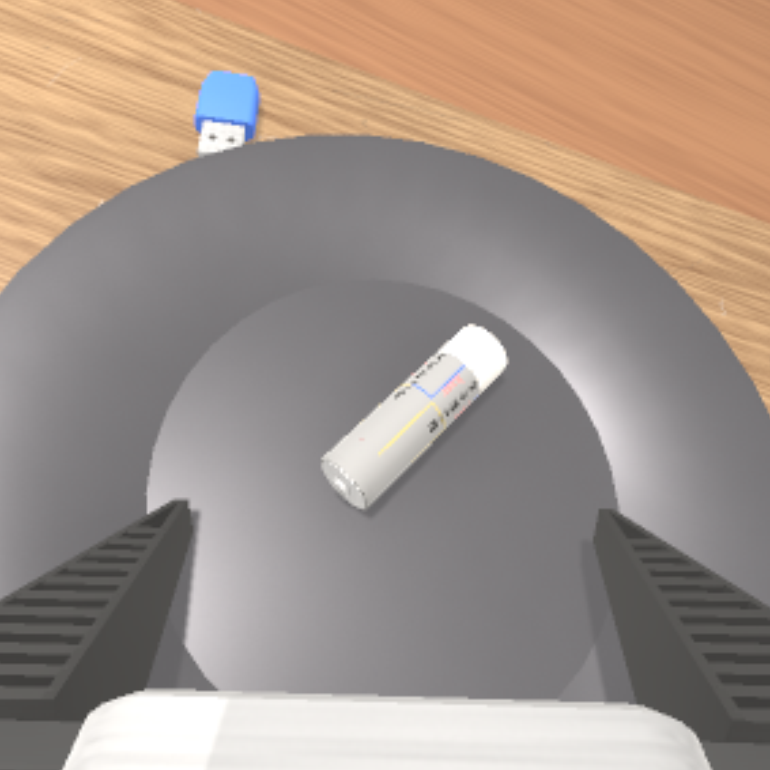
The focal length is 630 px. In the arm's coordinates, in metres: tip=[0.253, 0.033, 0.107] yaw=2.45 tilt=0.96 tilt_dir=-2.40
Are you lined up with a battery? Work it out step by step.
Battery: at (414, 417)
Going straight down, the gripper lands at: (380, 532)
Gap right in the image ≈ 0.004 m
Gap up in the image ≈ 0.022 m
Image right, in the arm's axes = (cos(yaw), sin(yaw)) = (cos(2.45), sin(2.45)) = (-0.770, 0.638)
Image up, in the arm's axes = (-sin(yaw), cos(yaw)) = (-0.638, -0.770)
Move = gap right × image right + gap up × image up = 0.004 × (-0.770, 0.638) + 0.022 × (-0.638, -0.770) = (-0.017, -0.014) m
Goal = tip + move = (0.253, 0.033) + (-0.017, -0.014) = (0.236, 0.019) m
Length of the move = √((-0.017)² + (-0.014)²) = 0.022 m
Lined up (within 0.02 m)? 0.022 ≥ 0.02, so no
